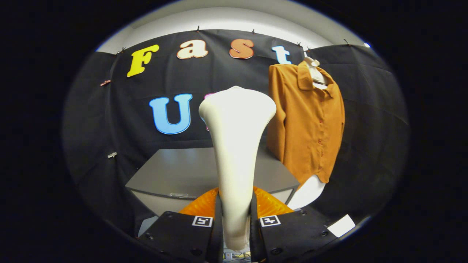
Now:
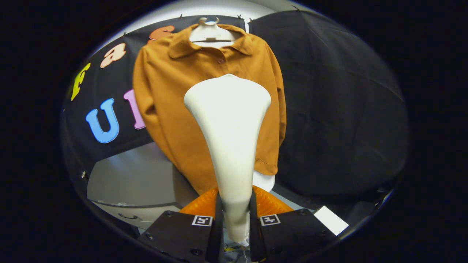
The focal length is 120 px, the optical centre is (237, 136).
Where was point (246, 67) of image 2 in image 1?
[330, 106]
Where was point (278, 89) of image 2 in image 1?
[342, 123]
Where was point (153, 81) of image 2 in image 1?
[288, 100]
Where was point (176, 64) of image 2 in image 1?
[301, 94]
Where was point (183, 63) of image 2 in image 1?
[304, 94]
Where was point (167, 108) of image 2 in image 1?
[294, 124]
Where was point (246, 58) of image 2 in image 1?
[331, 99]
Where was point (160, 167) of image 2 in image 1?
[272, 163]
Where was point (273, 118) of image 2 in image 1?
[337, 141]
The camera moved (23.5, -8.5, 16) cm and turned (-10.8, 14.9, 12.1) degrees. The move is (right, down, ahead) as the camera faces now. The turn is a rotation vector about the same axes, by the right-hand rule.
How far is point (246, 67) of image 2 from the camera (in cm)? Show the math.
In image 1: (330, 106)
Lens distortion: too large to triangulate
Estimated depth ≈ 28.3 cm
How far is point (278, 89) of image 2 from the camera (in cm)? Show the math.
In image 1: (342, 123)
Lens distortion: too large to triangulate
Estimated depth ≈ 35.1 cm
